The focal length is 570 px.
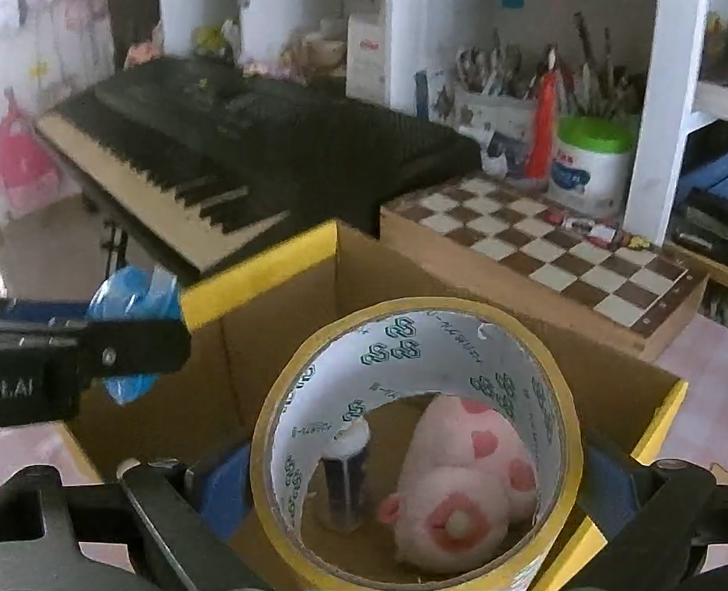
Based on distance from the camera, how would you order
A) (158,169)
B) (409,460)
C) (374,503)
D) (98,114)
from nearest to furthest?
(409,460) < (374,503) < (158,169) < (98,114)

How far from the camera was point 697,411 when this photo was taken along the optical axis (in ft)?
1.239

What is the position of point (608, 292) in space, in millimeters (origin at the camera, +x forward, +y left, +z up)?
(430, -192, 3)

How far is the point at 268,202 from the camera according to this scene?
0.629m

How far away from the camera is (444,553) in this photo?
258 millimetres

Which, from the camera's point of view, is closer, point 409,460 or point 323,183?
point 409,460

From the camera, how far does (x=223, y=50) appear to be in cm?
118.1

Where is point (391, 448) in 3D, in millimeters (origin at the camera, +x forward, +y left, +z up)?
(367, -17, -99)

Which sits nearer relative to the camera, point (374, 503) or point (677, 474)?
point (677, 474)

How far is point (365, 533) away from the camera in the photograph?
0.310 m

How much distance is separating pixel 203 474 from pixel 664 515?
0.080m

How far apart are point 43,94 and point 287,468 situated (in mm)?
2546

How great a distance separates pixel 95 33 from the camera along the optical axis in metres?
2.106

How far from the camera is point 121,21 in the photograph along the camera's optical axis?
6.715 feet

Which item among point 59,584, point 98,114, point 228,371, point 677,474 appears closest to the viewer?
point 59,584

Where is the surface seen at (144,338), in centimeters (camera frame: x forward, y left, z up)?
(18.0, 7.2, -1.4)

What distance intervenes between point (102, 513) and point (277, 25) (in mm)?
1112

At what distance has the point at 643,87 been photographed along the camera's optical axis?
2.185ft

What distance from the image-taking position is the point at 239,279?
1.088 ft

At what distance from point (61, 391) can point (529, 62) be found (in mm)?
808

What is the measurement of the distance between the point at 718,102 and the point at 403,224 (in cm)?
31.9

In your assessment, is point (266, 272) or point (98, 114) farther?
point (98, 114)

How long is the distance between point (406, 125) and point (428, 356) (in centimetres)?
59.8
